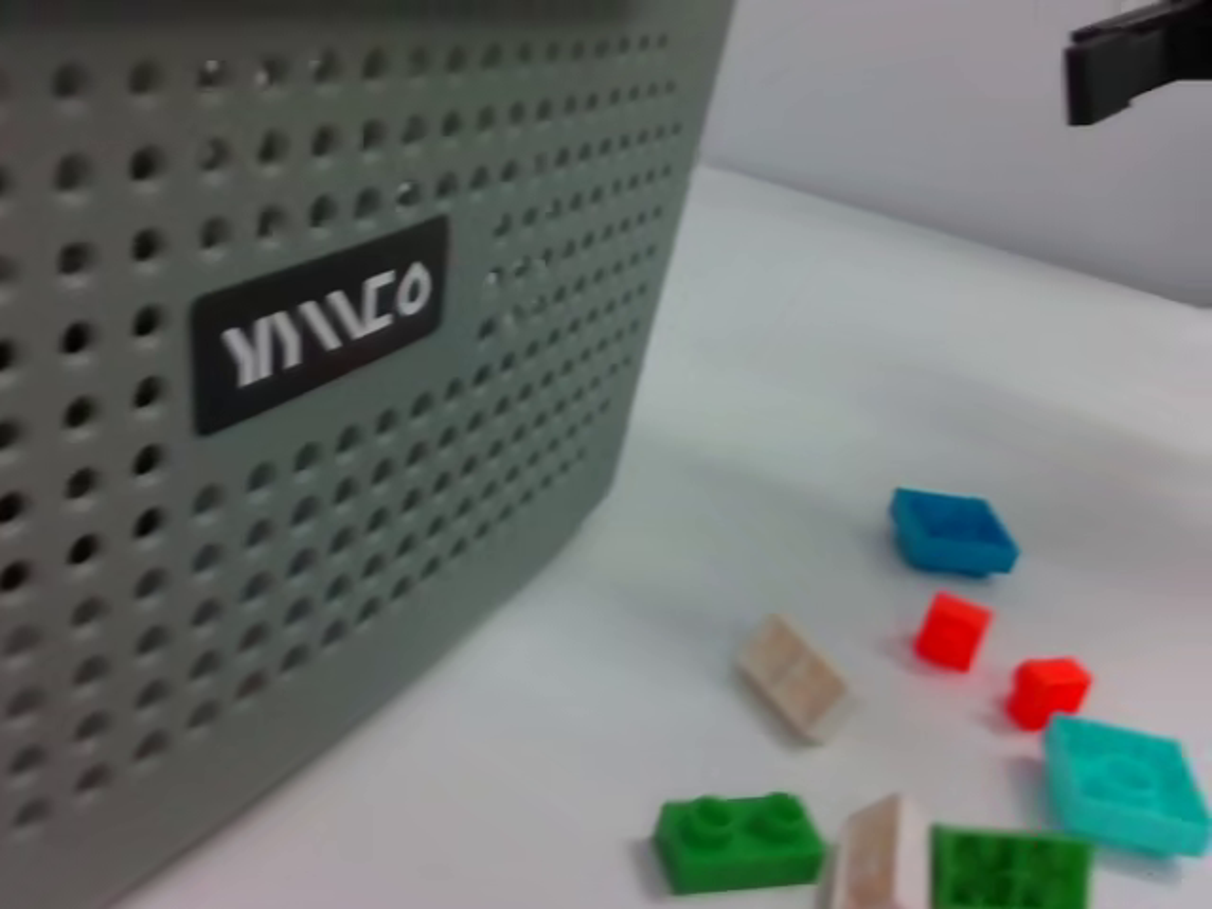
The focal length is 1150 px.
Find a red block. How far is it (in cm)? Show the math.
Pixel: (949, 639)
Endpoints: (938, 663), (965, 603)
Apparent span = √((965 − 938)² + (663 − 603)²) = 66 px
True span ≈ 1.8 cm
Depth = focal length × true span ÷ apparent span = 1150 × 1.8 ÷ 66 = 31.4 cm
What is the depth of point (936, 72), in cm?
76.3
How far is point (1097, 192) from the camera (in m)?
0.745
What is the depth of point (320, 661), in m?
0.218
